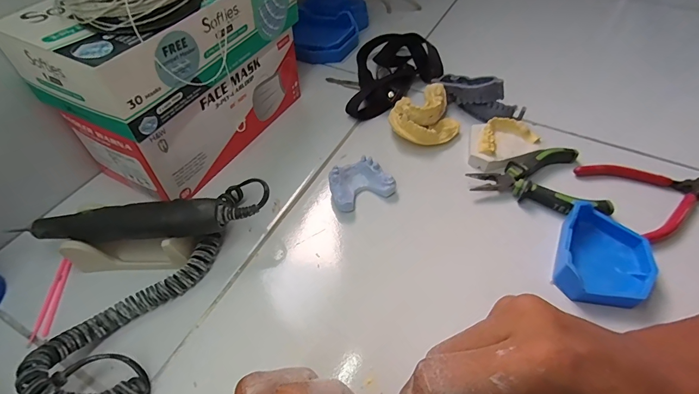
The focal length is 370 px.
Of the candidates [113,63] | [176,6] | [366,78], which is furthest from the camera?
[366,78]

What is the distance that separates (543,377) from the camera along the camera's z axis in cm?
15.2

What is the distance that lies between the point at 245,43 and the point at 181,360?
0.26 m

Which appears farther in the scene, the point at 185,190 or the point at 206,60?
the point at 185,190

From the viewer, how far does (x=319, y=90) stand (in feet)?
1.48

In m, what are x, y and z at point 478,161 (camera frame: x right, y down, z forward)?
(0.124, -0.034, 0.359)

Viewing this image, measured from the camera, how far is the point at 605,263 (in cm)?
29.2

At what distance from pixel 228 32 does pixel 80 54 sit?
0.11 meters

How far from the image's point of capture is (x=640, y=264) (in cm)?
28.8

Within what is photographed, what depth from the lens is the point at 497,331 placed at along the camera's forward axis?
0.602 ft

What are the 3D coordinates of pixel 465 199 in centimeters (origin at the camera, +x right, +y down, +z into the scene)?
(10.5, 0.3, 33.8)

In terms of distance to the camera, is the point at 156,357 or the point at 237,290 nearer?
the point at 156,357

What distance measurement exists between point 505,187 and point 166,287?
0.961 feet

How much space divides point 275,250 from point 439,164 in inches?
6.91

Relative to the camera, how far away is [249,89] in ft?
1.16

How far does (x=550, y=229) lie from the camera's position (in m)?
0.32

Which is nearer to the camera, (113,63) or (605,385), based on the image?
(605,385)

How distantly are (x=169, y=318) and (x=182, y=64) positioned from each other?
18.6 centimetres

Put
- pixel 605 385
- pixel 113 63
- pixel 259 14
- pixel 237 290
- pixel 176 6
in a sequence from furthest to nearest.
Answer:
pixel 259 14 → pixel 237 290 → pixel 176 6 → pixel 113 63 → pixel 605 385

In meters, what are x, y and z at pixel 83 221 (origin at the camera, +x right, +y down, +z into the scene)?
(-0.203, 0.019, 0.285)

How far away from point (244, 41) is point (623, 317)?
1.205 ft

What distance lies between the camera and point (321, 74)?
470 millimetres

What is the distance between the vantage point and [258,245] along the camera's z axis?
31.1 centimetres
